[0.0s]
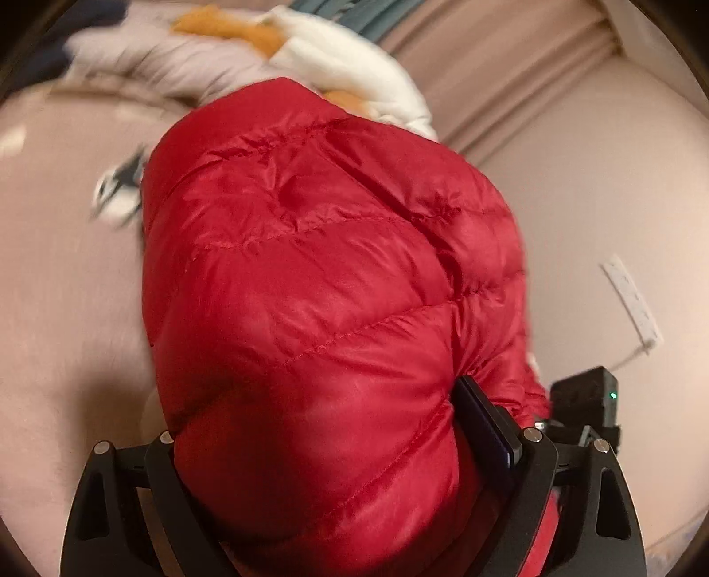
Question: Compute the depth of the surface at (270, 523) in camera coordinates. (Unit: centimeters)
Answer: roughly 4.7 centimeters

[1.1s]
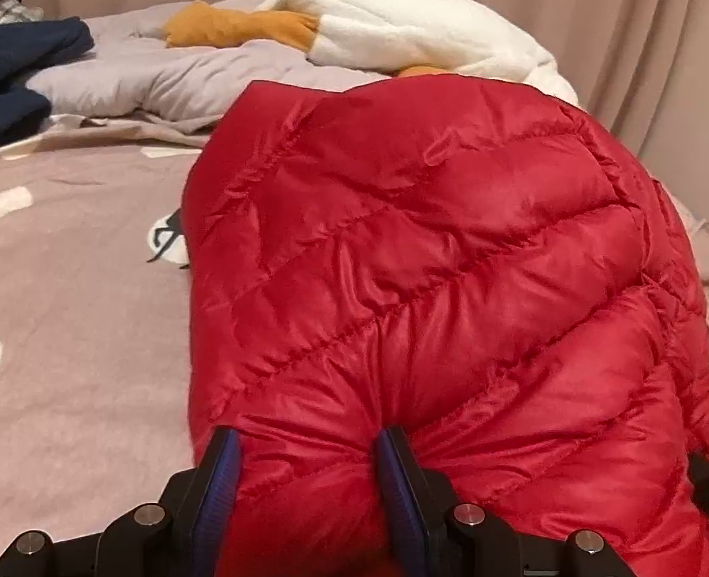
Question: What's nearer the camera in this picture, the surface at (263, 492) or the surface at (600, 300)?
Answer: the surface at (263, 492)

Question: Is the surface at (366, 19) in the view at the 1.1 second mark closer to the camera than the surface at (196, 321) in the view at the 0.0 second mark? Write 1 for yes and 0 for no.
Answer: 0

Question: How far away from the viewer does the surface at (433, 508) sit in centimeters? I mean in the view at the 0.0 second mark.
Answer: roughly 6.3 centimeters

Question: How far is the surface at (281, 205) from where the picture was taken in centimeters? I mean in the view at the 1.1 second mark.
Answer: roughly 16.0 centimeters

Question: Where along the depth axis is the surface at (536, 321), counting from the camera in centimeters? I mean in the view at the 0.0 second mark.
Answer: roughly 85.8 centimeters

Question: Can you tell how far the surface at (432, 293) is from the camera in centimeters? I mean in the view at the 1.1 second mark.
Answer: roughly 13.5 centimeters

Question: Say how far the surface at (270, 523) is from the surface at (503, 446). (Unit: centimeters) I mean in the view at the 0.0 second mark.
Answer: roughly 6.9 centimeters

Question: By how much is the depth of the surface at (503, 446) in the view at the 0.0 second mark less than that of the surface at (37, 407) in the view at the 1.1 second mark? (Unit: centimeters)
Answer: 4.9 centimeters

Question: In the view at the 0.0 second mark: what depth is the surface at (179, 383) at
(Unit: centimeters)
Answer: roughly 6.4 centimeters

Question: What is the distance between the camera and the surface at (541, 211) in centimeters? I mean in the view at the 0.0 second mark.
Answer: roughly 88.9 centimeters

